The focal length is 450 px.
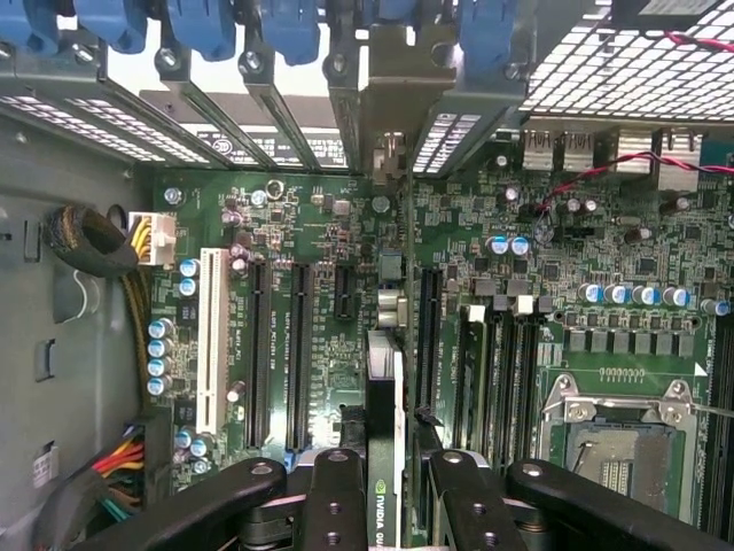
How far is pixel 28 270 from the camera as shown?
5.95 inches

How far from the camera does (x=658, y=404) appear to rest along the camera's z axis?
0.217 metres

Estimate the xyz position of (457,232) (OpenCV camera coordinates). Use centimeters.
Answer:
(4.3, -2.3, 21.6)

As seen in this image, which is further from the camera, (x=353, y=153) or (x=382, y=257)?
(x=382, y=257)

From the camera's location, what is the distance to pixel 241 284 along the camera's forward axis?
8.54 inches

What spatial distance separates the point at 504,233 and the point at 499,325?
4.4 cm

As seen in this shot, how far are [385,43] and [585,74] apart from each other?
0.073 meters

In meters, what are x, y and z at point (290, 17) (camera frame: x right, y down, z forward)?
(-0.016, -0.055, 0.094)

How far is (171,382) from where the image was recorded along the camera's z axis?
0.217m

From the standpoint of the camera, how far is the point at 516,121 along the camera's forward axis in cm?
18.3

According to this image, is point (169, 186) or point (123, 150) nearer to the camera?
point (123, 150)

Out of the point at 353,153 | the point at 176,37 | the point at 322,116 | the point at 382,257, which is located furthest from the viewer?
the point at 382,257

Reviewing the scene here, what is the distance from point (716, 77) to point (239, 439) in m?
0.235

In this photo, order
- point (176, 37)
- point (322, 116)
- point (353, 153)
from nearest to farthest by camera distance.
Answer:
1. point (176, 37)
2. point (322, 116)
3. point (353, 153)

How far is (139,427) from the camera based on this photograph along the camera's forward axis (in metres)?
0.200

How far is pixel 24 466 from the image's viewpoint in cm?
15.4

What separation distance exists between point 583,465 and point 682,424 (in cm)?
5.3

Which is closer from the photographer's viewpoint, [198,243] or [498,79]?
[498,79]

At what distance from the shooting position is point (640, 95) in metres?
0.156

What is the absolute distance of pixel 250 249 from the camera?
0.712 feet

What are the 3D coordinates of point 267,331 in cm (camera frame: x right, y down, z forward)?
(-4.7, 2.4, 21.8)

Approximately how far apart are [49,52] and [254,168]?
0.362 feet

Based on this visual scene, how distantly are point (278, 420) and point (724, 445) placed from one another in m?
0.218
